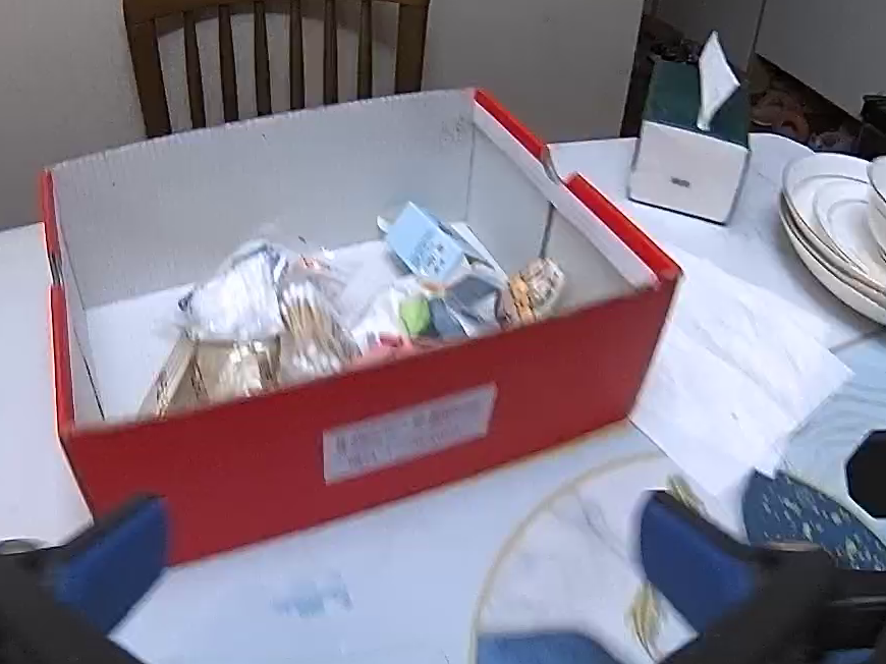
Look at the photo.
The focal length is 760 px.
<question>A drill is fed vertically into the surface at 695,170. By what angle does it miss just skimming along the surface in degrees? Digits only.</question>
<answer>1</answer>
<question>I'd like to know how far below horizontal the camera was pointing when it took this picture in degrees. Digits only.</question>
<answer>43</answer>
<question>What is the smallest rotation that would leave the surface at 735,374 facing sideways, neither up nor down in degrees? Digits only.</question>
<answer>89</answer>
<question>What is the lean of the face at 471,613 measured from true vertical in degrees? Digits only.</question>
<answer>90</answer>
